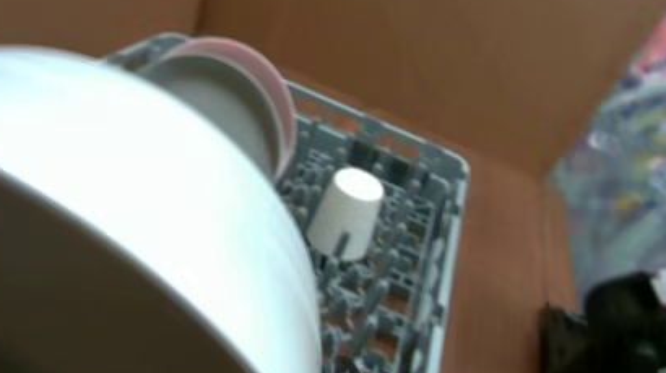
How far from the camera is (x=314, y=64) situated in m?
1.068

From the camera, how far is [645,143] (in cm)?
96.4

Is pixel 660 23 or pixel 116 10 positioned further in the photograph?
pixel 660 23

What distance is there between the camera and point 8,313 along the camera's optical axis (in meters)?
0.122

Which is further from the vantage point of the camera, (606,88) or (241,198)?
(606,88)

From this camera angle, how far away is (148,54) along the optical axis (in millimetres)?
748

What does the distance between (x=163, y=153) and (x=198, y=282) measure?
0.023 m

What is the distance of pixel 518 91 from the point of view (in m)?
0.979

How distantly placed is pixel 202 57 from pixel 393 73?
57.1 centimetres

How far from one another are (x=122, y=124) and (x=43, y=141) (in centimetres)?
1.5

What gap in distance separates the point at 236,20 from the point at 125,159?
1.072 m

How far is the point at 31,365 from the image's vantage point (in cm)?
12.7

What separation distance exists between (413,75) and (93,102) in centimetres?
98.3

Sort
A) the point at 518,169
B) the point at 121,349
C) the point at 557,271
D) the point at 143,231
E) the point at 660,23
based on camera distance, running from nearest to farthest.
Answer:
the point at 143,231 < the point at 121,349 < the point at 557,271 < the point at 660,23 < the point at 518,169

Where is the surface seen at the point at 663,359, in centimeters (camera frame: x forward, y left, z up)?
(46.5, -28.9, -15.1)

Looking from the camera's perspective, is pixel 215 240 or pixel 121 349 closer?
pixel 215 240

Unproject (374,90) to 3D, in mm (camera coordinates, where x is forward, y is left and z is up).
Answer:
(1055, -81, 192)

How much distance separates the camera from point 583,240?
3.535 feet

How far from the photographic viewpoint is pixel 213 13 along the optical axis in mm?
1078

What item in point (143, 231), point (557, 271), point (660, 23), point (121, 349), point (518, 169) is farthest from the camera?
point (518, 169)

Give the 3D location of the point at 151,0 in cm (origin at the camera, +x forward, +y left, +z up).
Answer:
(88.5, 30.8, 31.5)

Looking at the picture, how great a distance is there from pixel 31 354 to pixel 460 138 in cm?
98.7

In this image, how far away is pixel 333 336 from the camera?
1.658ft
